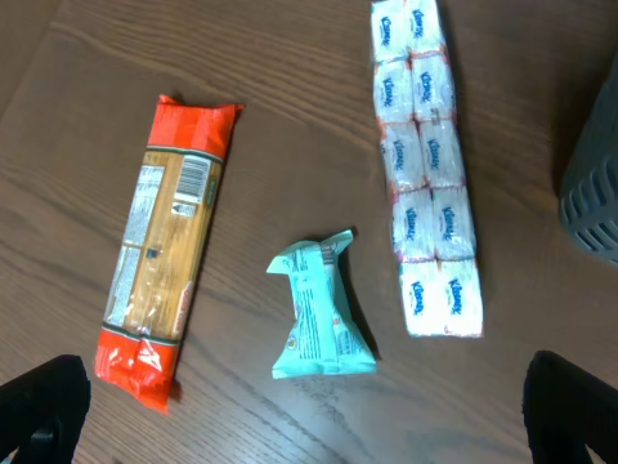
- For the red-ended pasta pack at x=168, y=251 to be kept by the crop, which half of the frame should be trimmed off, left or right?
- right
- Using column numbers that increase to the right, is the column of the small teal packet at x=318, y=309 the smaller number compared with the red-ended pasta pack at x=168, y=251?
- no
